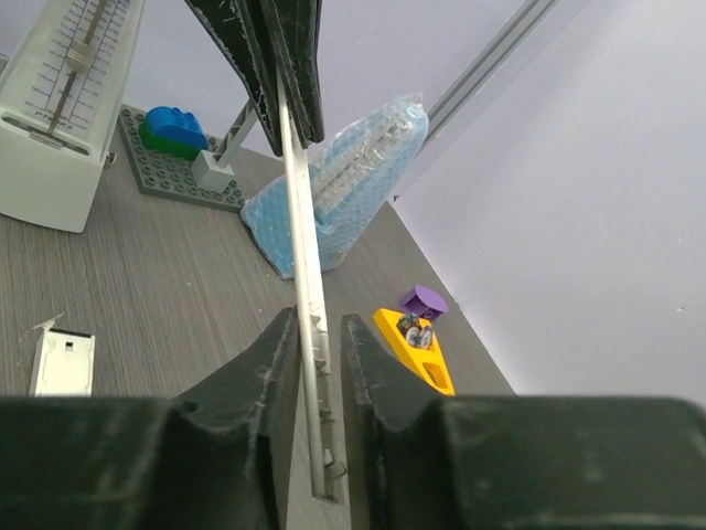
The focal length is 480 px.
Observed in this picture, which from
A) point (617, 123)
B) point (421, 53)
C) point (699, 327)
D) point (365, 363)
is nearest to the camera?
point (365, 363)

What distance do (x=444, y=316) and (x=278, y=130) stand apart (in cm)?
58.8

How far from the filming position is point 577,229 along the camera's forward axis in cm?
70.9

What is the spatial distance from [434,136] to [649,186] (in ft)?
1.141

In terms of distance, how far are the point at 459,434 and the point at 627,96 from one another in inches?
31.30

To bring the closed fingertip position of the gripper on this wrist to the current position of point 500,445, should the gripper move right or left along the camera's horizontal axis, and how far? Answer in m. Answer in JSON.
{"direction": "right", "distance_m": 0.021}

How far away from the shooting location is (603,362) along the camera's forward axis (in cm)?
66.2

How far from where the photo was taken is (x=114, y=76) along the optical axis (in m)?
0.321

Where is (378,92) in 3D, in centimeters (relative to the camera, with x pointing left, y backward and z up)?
(-4.0, -76.1, 27.4)

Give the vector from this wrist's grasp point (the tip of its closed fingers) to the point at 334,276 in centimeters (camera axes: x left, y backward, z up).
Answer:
(1.3, -44.3, 0.3)

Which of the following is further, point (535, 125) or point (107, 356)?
point (535, 125)

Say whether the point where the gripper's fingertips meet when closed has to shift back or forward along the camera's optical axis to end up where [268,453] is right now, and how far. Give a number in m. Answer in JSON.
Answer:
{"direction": "back", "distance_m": 0.082}

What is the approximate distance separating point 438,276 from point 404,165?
371 mm

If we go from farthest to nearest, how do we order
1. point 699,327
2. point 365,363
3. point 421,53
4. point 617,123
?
point 421,53, point 617,123, point 699,327, point 365,363

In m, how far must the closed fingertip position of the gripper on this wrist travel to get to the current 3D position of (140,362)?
0.235

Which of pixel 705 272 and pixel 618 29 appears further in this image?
pixel 618 29

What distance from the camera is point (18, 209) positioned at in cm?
33.4

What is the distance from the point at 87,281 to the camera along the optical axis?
346 millimetres

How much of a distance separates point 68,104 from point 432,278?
59.4cm

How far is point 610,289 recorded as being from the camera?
0.670m

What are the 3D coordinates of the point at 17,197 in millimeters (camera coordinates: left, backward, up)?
(243, -329, 49)

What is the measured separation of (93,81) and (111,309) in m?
0.161

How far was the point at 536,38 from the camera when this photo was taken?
77.8 centimetres

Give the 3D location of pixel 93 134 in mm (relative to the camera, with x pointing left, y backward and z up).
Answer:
(191, -339, 96)

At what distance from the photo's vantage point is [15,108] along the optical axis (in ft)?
1.019

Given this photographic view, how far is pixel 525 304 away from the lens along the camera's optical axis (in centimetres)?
74.3

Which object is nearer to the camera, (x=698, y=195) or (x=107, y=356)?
(x=107, y=356)
